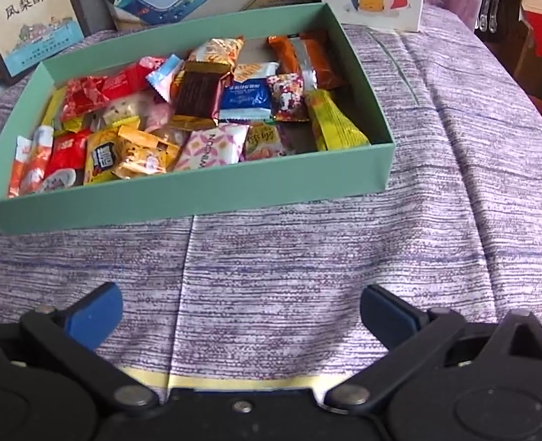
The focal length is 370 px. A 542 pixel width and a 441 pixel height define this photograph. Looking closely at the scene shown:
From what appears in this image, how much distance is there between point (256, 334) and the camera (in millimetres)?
249

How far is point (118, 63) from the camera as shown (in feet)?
1.350

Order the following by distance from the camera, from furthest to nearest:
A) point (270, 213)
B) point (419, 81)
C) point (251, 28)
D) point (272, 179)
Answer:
point (251, 28), point (419, 81), point (270, 213), point (272, 179)

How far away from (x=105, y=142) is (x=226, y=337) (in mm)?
220

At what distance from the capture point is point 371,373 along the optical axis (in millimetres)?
64

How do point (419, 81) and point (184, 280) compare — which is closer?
point (184, 280)

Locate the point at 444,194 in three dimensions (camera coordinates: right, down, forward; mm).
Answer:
(149, -20, 291)

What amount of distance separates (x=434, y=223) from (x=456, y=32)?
37.1 centimetres

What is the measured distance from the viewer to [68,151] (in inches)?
13.11

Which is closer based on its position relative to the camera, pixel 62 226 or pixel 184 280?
pixel 184 280

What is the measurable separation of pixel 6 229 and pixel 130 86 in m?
0.209

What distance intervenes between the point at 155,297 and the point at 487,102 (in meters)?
0.398

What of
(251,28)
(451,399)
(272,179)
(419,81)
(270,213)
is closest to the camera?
(451,399)

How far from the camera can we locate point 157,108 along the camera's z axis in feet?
1.171

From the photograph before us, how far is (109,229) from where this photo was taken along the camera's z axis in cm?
30.5

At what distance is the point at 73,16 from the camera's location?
462 millimetres

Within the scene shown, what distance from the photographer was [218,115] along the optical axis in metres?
0.335

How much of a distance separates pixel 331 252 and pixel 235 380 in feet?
0.383

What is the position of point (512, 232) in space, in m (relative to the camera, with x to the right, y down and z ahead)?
(0.206, 0.014, 0.267)

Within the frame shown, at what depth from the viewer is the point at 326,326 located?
0.809ft

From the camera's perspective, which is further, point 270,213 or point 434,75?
point 434,75

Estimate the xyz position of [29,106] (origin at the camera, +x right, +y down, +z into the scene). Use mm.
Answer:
(-294, -136, 365)

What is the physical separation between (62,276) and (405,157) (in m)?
0.322
